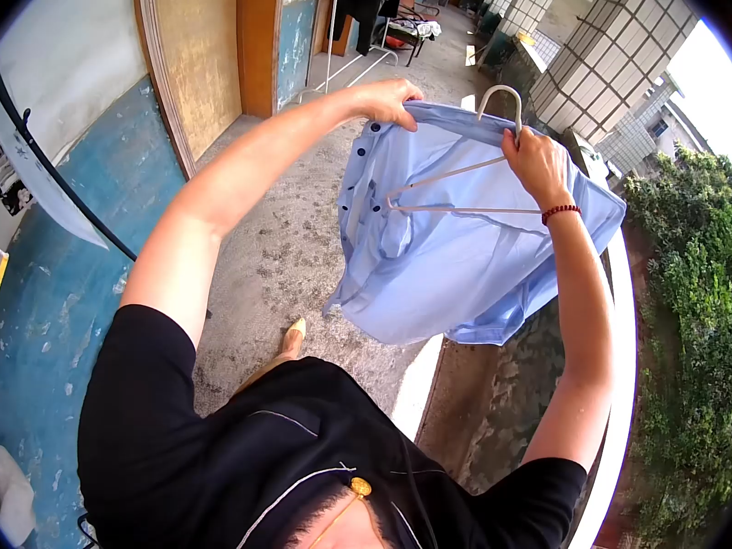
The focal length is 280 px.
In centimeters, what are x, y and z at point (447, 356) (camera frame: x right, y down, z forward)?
(45.7, 45.8, 149.1)

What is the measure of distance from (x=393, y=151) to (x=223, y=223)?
26.5cm

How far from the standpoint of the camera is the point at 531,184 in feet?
0.971

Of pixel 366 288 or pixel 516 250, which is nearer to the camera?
pixel 516 250

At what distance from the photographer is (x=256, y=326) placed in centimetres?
130.6

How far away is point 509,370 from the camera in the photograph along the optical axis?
1.332 meters

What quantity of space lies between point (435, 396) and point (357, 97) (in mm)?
1476

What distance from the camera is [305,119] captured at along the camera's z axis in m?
0.241

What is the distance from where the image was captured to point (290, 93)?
1832 mm

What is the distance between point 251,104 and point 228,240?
3.548ft

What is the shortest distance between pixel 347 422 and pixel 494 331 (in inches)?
19.44

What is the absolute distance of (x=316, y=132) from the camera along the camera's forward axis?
0.255m

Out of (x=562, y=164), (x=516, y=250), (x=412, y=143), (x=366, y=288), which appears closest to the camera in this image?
(x=562, y=164)

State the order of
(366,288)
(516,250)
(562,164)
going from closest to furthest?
(562,164) → (516,250) → (366,288)

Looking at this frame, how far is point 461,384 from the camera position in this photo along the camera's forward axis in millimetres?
1461

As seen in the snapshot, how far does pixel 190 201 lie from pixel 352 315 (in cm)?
67.1

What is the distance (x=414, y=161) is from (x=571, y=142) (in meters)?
1.431

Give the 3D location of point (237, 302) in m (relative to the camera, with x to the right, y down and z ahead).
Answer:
(-0.656, 0.137, 1.326)

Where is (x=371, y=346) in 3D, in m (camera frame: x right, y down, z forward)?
(0.032, 0.374, 1.434)

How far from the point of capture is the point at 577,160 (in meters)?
1.078

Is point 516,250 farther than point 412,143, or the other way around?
point 516,250

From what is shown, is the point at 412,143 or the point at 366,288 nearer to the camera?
the point at 412,143

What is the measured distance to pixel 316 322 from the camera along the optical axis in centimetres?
138.0
